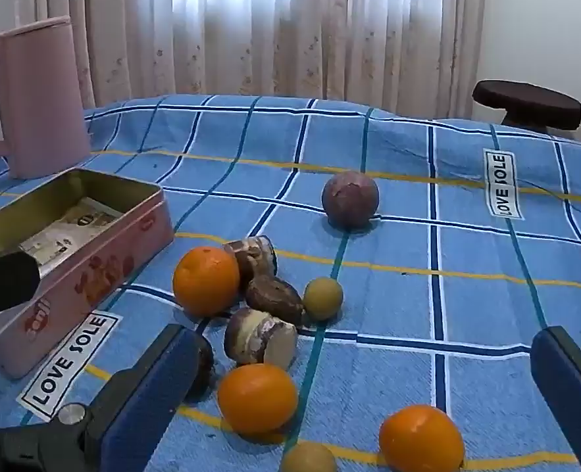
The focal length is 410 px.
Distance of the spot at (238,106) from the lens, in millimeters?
About 519 mm.
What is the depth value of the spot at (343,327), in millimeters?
It's about 254 mm away.
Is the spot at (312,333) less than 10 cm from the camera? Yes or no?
no
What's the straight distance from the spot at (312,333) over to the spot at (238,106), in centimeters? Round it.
Roughly 36 cm.
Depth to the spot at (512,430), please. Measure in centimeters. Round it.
The spot at (512,430) sits about 17 cm away.
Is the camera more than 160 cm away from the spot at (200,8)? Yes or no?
no
